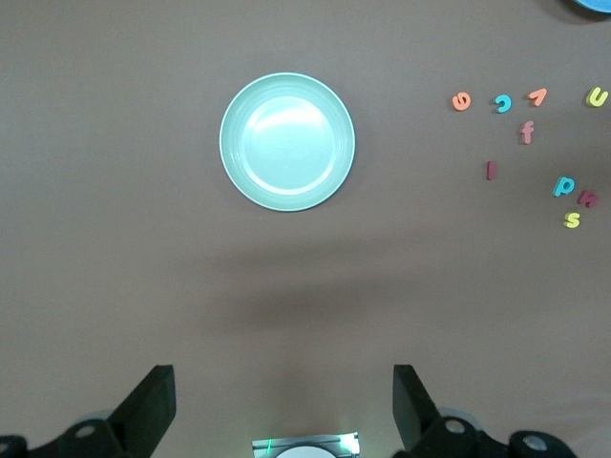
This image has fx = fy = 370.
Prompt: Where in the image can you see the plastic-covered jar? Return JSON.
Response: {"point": null}

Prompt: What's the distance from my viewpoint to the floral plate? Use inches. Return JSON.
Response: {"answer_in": null}

